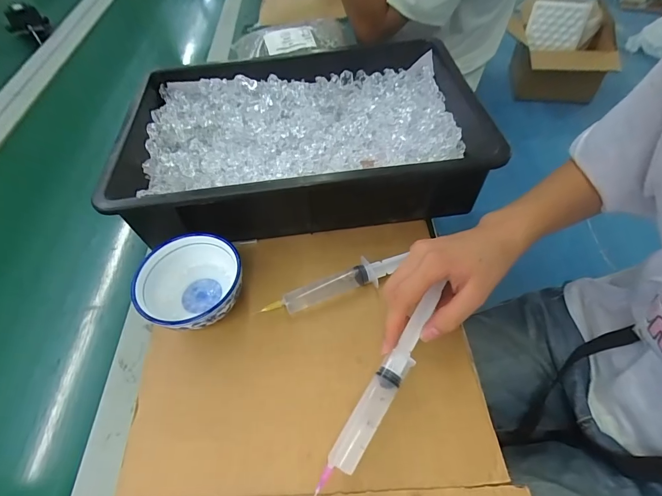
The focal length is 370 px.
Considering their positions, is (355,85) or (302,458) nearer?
(302,458)

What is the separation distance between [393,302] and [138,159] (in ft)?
1.17

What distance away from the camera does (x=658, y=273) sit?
1.113ft

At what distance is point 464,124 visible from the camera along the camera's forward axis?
44.3cm

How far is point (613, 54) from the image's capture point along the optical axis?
168.9cm

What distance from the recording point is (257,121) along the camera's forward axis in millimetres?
510

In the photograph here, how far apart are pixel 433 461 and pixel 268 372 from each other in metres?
0.15

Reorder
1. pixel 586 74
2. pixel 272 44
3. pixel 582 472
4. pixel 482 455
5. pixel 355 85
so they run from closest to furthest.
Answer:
1. pixel 482 455
2. pixel 582 472
3. pixel 355 85
4. pixel 272 44
5. pixel 586 74

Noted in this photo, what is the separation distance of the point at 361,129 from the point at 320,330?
11.39 inches

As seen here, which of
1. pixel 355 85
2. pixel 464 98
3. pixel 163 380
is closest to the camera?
pixel 163 380

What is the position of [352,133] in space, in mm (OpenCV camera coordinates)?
(30, -158, 507)

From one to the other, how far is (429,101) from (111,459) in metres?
0.51

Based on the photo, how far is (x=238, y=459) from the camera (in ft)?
0.96

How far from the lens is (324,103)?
535 millimetres

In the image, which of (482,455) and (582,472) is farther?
(582,472)

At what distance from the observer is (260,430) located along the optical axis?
30.7 cm

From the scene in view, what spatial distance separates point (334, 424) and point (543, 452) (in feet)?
0.84

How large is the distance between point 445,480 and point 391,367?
0.300 feet

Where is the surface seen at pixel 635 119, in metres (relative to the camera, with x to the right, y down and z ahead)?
(0.239, -0.101, 0.288)

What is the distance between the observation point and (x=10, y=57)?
0.93 m

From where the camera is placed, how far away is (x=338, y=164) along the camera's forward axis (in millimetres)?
484

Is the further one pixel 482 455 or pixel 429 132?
pixel 429 132

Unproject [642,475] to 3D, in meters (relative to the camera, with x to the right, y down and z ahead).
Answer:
(0.285, 0.208, 0.336)
